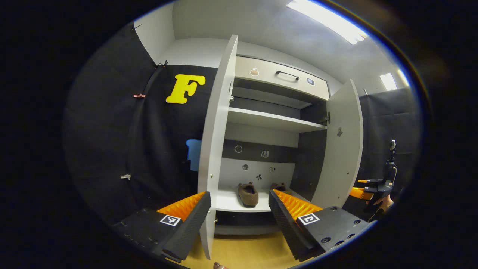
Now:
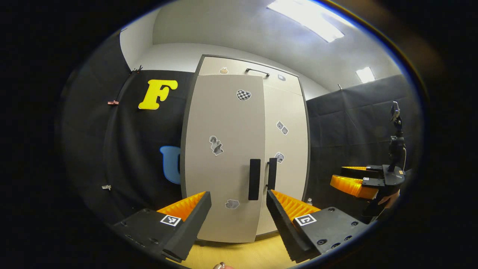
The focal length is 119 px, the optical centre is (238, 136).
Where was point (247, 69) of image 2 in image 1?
[277, 72]
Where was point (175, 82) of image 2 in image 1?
[203, 77]
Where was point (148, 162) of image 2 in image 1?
[173, 154]
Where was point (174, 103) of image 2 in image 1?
[201, 98]
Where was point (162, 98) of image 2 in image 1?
[190, 93]
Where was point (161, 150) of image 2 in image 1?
[187, 143]
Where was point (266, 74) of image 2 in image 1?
[296, 77]
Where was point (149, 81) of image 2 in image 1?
[176, 76]
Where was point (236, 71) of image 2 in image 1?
[266, 73]
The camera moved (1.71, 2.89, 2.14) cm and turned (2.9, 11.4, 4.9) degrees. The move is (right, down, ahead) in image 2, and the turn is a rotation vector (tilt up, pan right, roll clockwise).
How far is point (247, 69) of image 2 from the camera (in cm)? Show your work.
In image 1: (277, 72)
Lens distortion: too large to triangulate
Depth by eye: about 47.8 cm
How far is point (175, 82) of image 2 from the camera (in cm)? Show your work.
In image 1: (203, 77)
Lens distortion: too large to triangulate
Depth by eye: about 86.6 cm
